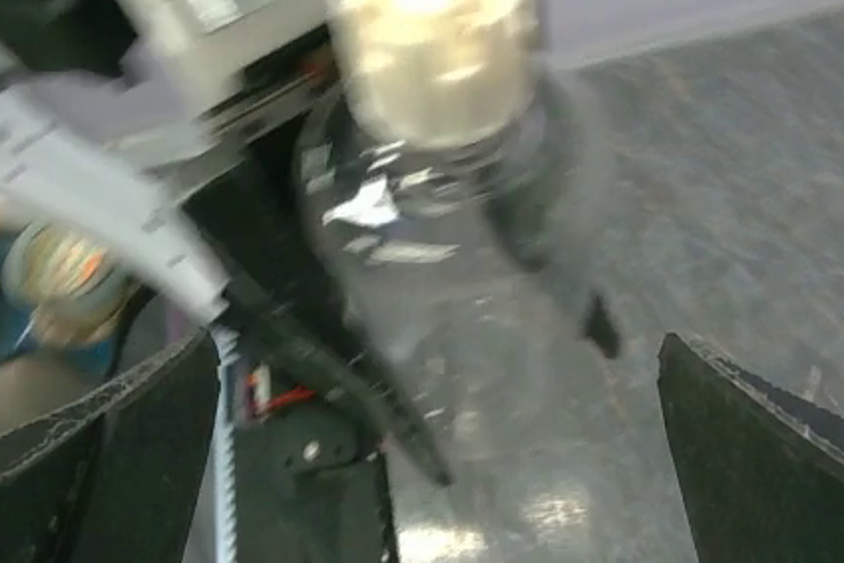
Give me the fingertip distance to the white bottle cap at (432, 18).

About 6.2 cm

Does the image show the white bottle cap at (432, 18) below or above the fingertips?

Above

